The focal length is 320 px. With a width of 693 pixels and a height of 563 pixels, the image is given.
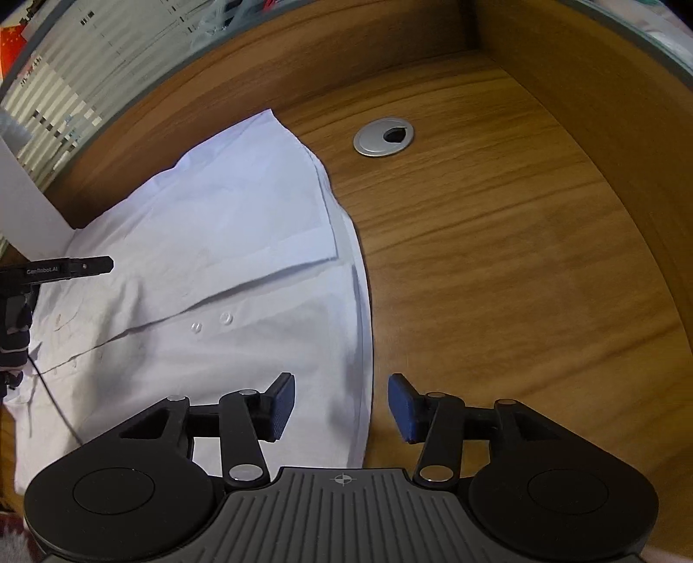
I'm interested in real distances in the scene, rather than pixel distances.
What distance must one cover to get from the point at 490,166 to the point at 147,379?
353 mm

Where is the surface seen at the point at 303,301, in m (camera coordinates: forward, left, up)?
(0.228, 0.026, 0.002)

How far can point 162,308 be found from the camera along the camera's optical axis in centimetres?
28.5

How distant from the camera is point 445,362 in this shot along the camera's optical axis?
18.2 centimetres

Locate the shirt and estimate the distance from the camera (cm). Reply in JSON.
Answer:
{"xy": [243, 242], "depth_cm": 27.6}

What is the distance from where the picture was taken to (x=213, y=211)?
1.026ft

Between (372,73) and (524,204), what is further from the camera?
(372,73)

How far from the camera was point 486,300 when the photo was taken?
0.612 ft

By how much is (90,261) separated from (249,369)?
0.703 feet

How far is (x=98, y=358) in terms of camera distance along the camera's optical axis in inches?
11.90

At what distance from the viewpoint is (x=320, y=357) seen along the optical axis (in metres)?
0.207

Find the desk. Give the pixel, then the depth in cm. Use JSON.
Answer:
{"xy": [497, 259], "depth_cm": 19.3}

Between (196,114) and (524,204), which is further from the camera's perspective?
(196,114)

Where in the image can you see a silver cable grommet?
(383, 136)

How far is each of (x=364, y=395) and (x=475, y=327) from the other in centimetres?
8.0

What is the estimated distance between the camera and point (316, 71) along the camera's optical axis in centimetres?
31.8

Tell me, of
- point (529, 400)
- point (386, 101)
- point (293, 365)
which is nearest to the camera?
point (529, 400)

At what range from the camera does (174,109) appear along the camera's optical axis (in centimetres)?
32.6

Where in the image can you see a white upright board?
(26,203)

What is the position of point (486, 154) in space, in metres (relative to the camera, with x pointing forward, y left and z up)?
(0.228, -0.122, 0.124)

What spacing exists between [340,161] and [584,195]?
21.5 centimetres
